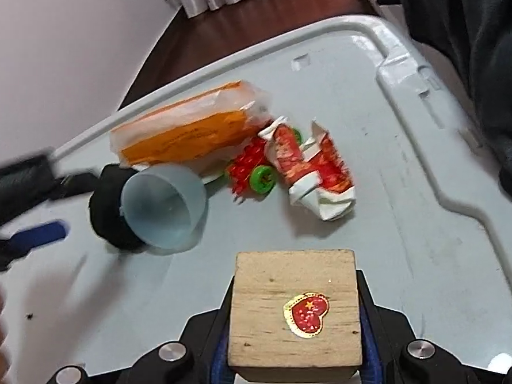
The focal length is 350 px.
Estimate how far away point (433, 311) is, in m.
0.169
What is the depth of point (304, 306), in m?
0.091
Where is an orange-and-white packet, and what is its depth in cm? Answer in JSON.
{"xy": [186, 129], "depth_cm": 23.0}
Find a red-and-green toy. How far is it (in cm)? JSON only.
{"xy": [253, 171], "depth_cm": 25.5}
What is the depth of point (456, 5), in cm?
23.8
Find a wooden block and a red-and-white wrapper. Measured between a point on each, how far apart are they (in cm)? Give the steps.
Wooden block: at (295, 315), depth ≈ 8.9 cm
Red-and-white wrapper: at (314, 174), depth ≈ 20.9 cm
Offset in the image plane ≈ 4.6 cm
Depth offset = 20.9 - 8.9 = 12.0 cm
Distance = √(offset in the image plane² + depth offset²) = √(4.6² + 12.0²) = 12.9 cm
